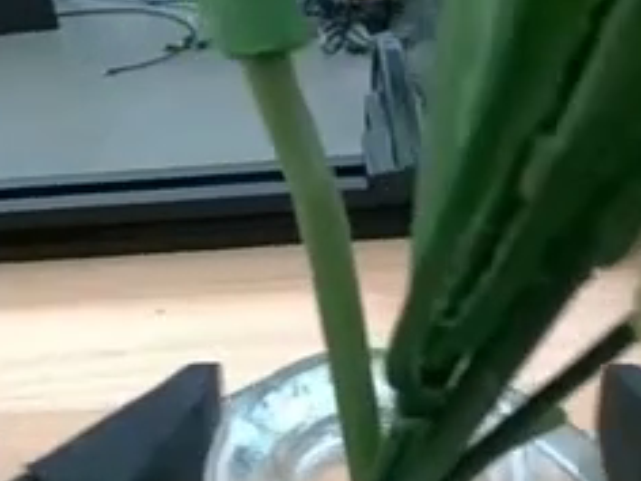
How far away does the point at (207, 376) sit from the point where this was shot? Around 10.2 centimetres
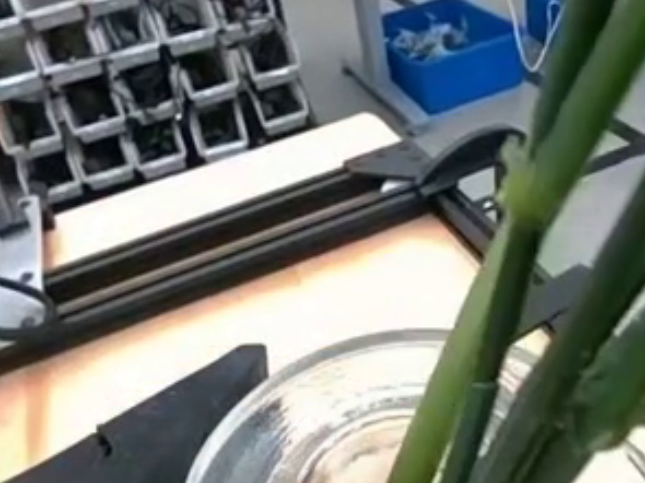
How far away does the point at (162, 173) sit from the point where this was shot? Around 218.1 centimetres
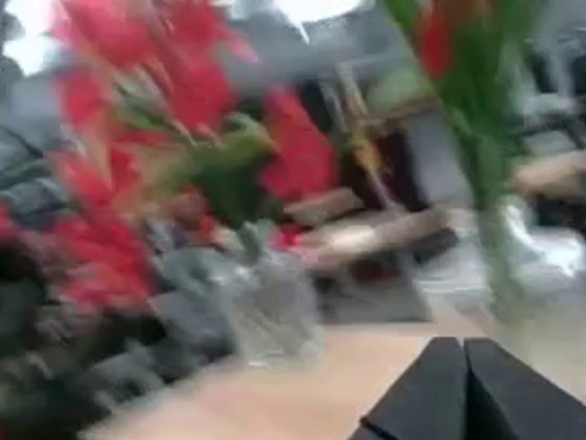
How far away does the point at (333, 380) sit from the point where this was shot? Around 45.3 centimetres
